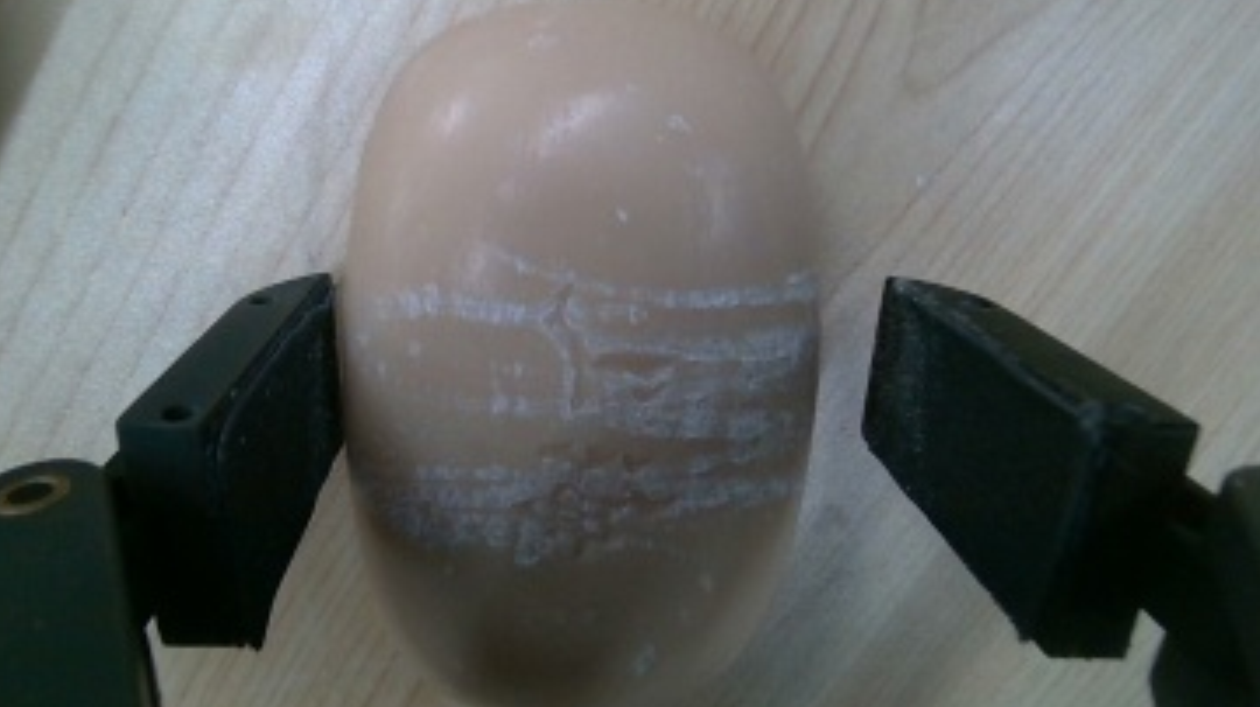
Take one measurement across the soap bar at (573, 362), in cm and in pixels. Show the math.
Physical size: about 4.9 cm
Endpoints: (344, 362), (817, 362)
Size in the image = 817 - 344 = 473 px
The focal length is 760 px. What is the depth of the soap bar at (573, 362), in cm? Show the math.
Depth = focal length * physical size / size in the image = 760 * 4.9 / 473 = 7.9 cm
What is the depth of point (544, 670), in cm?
7.9
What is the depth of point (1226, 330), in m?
0.115
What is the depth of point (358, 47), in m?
0.100
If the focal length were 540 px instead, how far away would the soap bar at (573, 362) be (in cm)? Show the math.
Depth = focal length * physical size / size in the image = 540 * 4.9 / 473 = 5.6 cm
